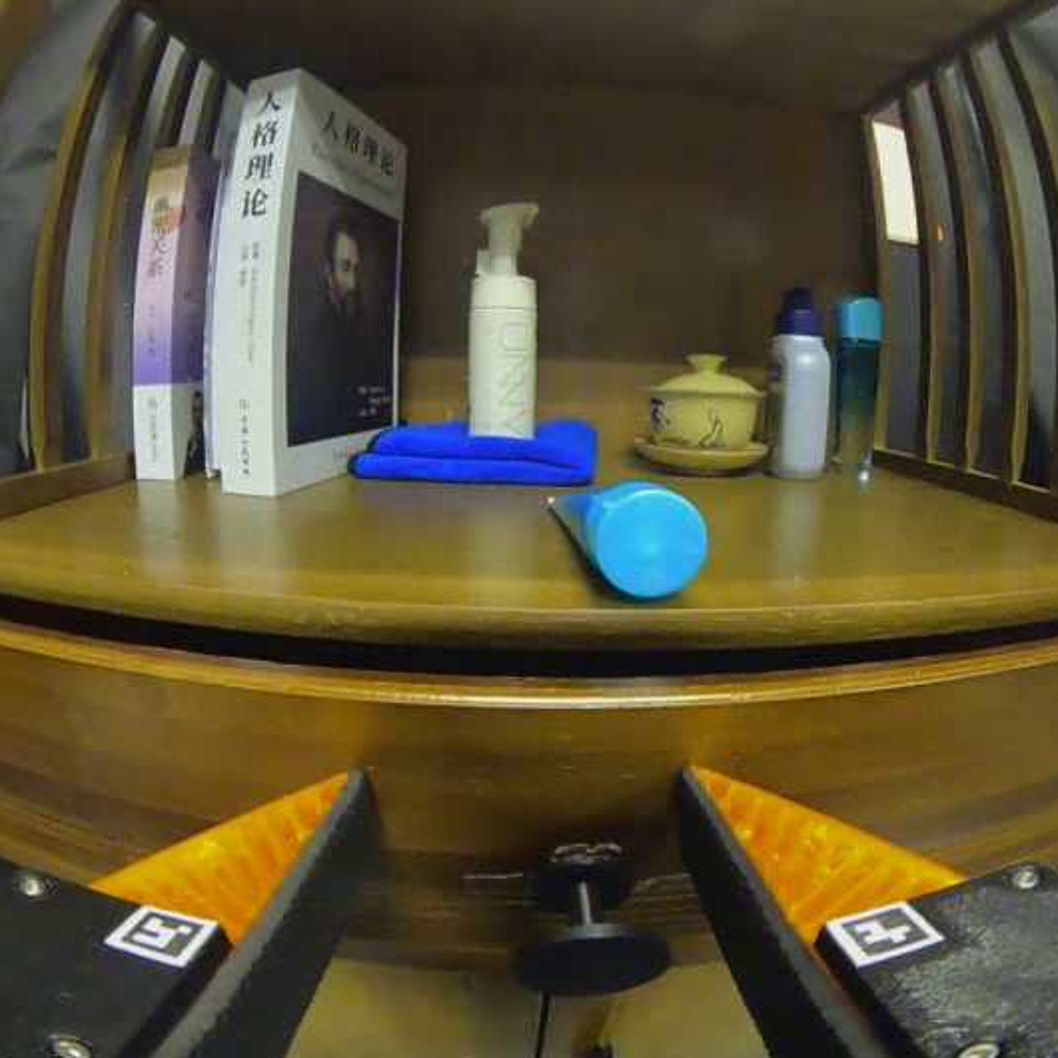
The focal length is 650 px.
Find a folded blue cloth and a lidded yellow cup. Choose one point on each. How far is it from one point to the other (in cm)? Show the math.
Folded blue cloth: pixel (480, 452), depth: about 36.7 cm
Lidded yellow cup: pixel (703, 414), depth: about 38.6 cm
Difference in the image plane: about 13.7 cm
Depth difference = 38.6 - 36.7 = 1.9 cm
Distance = sqrt(difference in the image plane^2 + depth difference^2) = sqrt(13.7^2 + 1.9^2) = 13.8 cm
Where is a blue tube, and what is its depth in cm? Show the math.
Position in the image: (633, 535)
Edge pixels: (577, 554), (706, 528)
Span in pixels = sqrt((706 - 577)^2 + (554 - 528)^2) = 132 px
Actual span: about 3.6 cm
Depth = focal length * actual span / span in pixels = 650 * 3.6 / 132 = 17.7 cm
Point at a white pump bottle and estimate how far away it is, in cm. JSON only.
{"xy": [504, 326], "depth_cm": 39.4}
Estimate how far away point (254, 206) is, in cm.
28.0
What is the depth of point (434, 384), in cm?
50.6
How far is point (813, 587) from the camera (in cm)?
18.5
